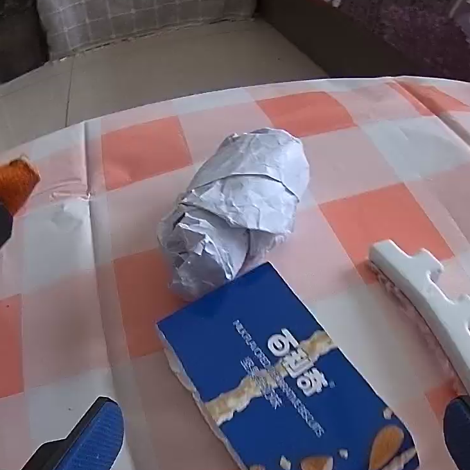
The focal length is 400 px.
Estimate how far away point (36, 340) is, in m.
0.16
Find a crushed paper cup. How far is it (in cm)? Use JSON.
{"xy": [237, 207], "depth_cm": 15.2}
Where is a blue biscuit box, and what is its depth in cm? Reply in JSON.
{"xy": [294, 413], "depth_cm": 13.4}
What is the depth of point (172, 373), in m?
0.16
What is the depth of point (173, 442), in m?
0.14
